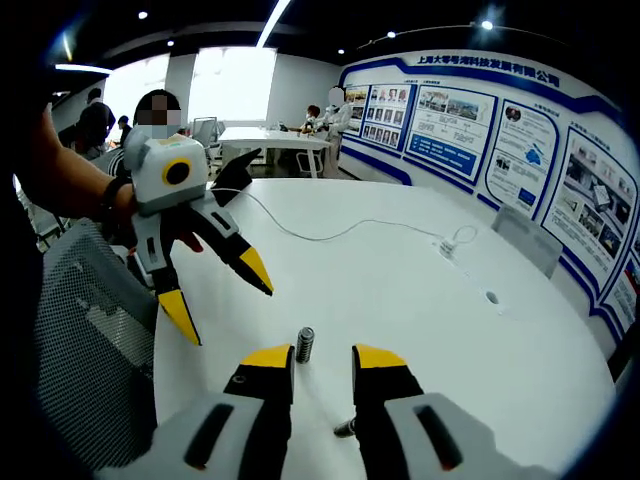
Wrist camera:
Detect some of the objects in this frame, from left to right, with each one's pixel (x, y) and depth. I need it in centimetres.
- gray mesh chair: [207, 132]; 224.7 cm
- white table: [236, 137]; 184.7 cm
- metal screw: [306, 336]; 18.0 cm
- blue white display board: [357, 97]; 333.4 cm
- blue white display board: [387, 105]; 271.1 cm
- blue white display board: [450, 129]; 185.1 cm

